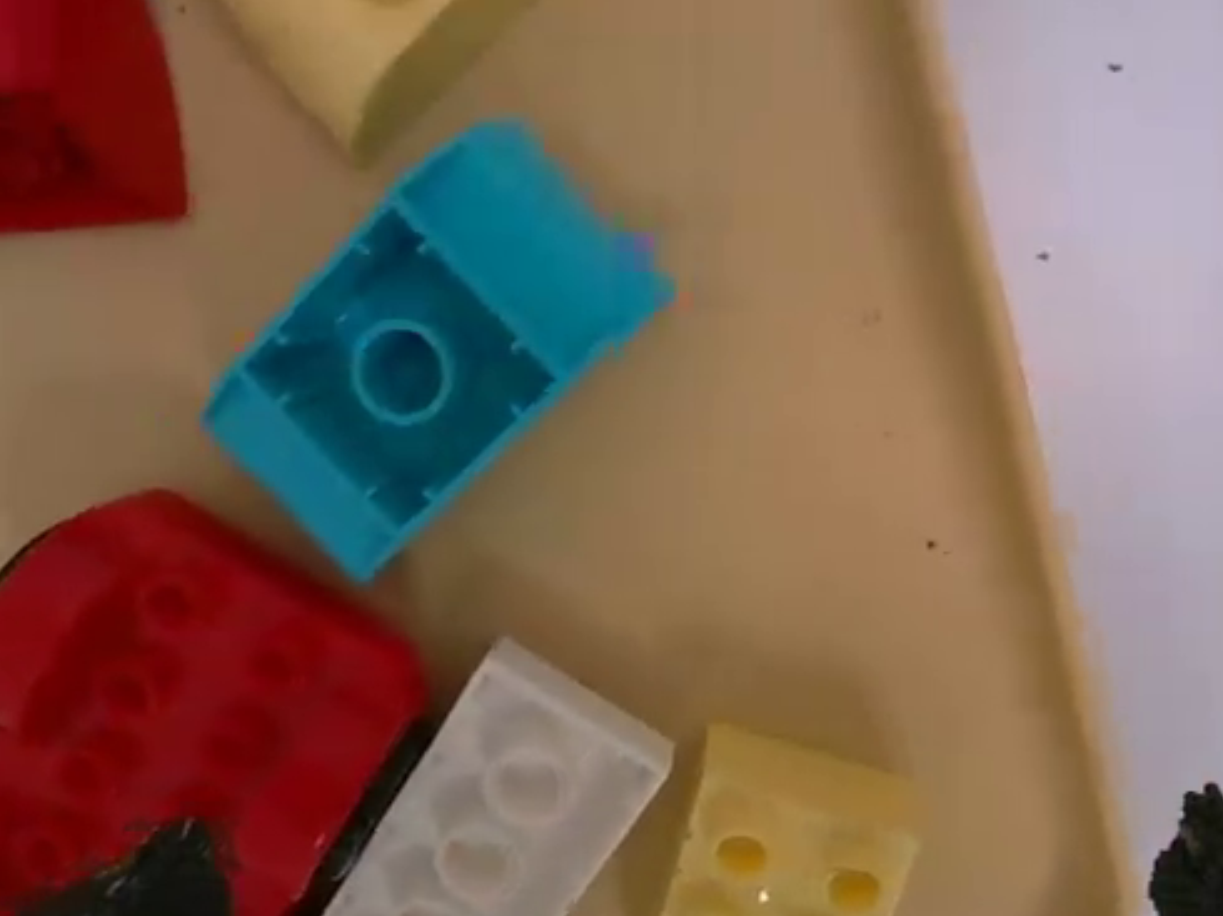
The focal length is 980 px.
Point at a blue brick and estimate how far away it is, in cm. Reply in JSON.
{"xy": [443, 338], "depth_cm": 12.6}
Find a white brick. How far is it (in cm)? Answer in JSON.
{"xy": [443, 899], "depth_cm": 15.2}
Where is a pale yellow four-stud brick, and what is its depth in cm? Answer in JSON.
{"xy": [784, 889], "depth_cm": 14.2}
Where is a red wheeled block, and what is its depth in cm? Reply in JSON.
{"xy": [158, 690], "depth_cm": 13.9}
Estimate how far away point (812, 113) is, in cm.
13.4
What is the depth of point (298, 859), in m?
0.139
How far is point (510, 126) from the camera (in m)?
0.127
